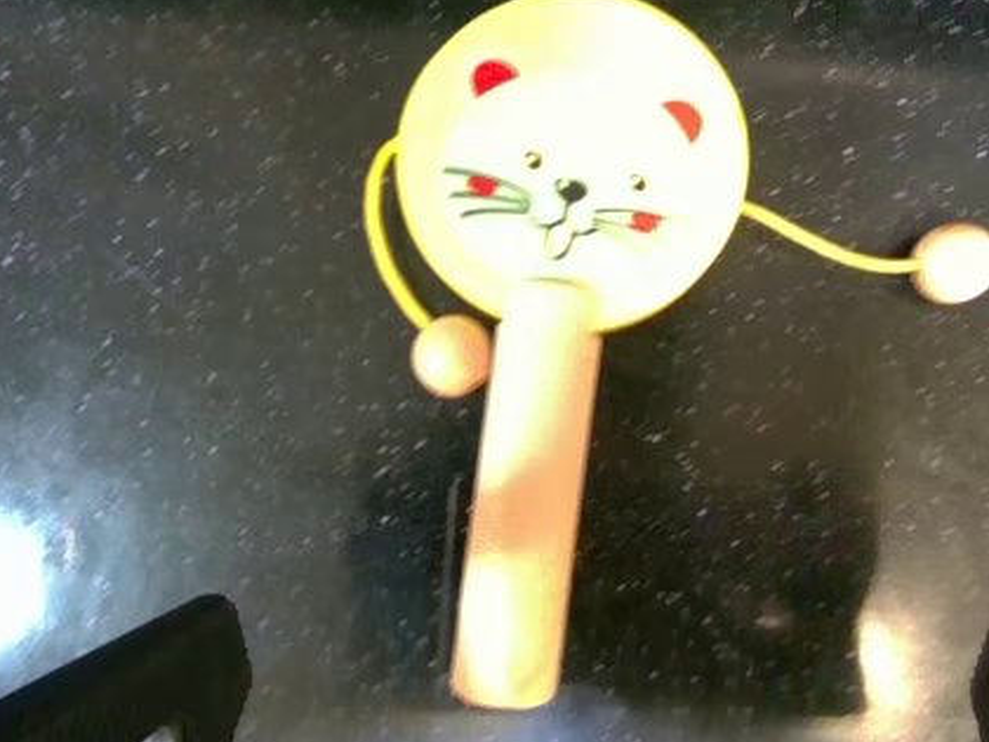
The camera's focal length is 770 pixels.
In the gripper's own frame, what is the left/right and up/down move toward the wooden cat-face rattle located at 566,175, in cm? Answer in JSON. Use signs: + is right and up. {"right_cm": -0.7, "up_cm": 5.0}
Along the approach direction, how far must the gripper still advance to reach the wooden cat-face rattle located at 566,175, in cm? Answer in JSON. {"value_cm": 3.0}
